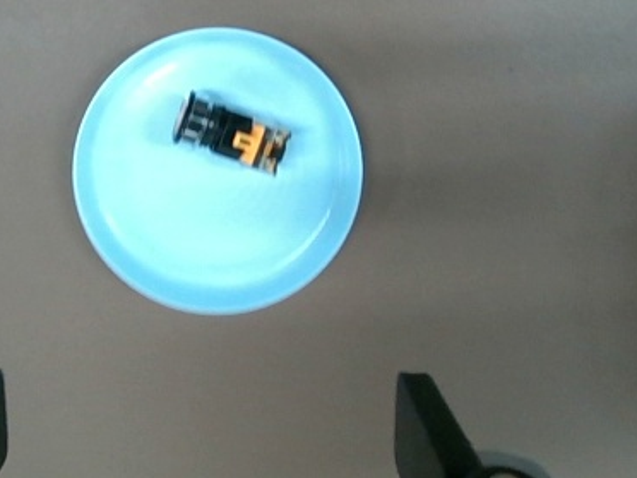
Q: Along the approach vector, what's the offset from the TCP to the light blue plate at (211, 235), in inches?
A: 11
